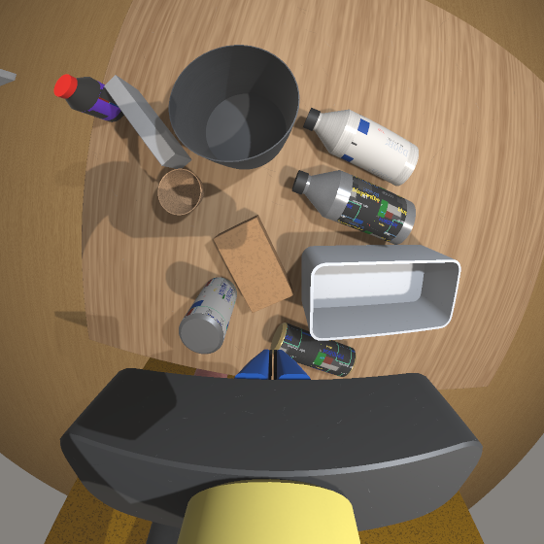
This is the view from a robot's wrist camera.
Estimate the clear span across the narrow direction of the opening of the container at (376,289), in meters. about 0.095 metres
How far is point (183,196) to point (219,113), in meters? about 0.133 metres
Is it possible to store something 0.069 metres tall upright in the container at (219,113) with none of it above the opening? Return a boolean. true
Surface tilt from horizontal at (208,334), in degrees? about 0°
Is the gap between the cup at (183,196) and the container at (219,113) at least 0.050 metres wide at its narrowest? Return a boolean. false
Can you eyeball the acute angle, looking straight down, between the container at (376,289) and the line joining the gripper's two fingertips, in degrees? about 3°
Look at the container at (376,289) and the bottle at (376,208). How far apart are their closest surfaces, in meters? about 0.008 metres
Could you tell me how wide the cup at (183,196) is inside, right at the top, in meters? about 0.057 metres
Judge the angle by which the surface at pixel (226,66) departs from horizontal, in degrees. about 89°
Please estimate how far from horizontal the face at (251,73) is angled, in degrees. about 88°
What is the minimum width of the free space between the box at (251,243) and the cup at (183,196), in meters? about 0.046 metres
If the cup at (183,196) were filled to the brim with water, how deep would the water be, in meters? about 0.051 metres
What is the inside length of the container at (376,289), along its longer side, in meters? about 0.206 metres
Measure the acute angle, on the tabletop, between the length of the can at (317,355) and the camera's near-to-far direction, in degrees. about 65°
